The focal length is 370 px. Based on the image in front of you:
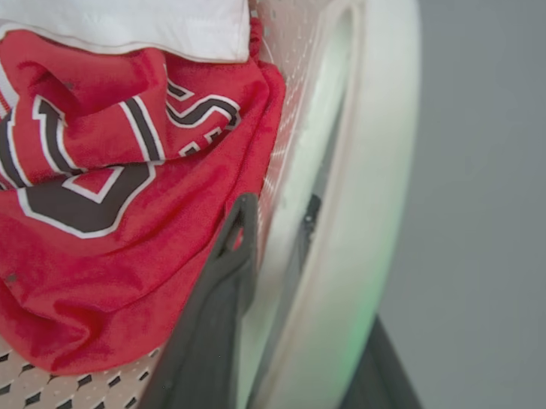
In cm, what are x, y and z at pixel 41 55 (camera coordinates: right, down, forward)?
(-10.0, -6.4, 15.3)

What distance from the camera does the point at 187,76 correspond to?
0.587 feet

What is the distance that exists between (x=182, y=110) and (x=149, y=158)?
2.9cm

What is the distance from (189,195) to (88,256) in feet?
0.167

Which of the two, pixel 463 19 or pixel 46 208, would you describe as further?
pixel 463 19

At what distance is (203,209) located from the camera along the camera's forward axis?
17.0 cm

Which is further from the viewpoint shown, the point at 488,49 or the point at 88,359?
the point at 488,49

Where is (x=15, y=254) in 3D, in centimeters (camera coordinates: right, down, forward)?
(-11.8, 2.2, 16.7)

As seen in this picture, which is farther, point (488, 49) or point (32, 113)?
point (488, 49)

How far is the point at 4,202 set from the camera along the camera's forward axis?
160mm

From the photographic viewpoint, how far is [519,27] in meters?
0.422

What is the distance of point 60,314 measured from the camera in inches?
6.30

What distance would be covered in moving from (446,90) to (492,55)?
0.241ft

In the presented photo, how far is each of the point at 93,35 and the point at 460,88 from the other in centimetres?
39.7

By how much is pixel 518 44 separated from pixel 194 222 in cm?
45.4

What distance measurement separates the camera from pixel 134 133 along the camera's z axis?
154 mm

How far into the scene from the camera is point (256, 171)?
0.178m

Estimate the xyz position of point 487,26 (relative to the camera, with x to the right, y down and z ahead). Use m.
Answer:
(0.254, -0.211, 0.423)

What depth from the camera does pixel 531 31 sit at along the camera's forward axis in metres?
0.420

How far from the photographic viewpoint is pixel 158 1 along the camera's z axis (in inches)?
6.46
